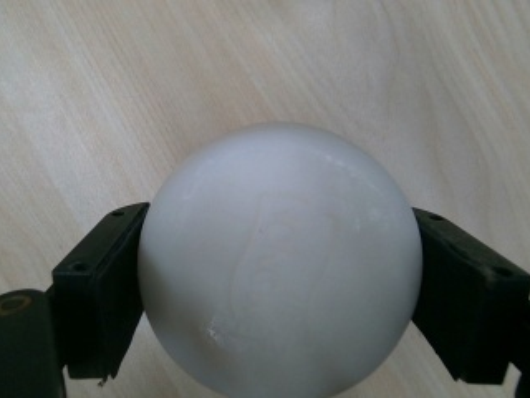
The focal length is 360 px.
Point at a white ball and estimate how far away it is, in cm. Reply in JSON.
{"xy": [280, 264], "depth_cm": 7.1}
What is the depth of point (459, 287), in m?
0.071
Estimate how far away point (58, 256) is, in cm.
15.2
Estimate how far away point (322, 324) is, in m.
0.071
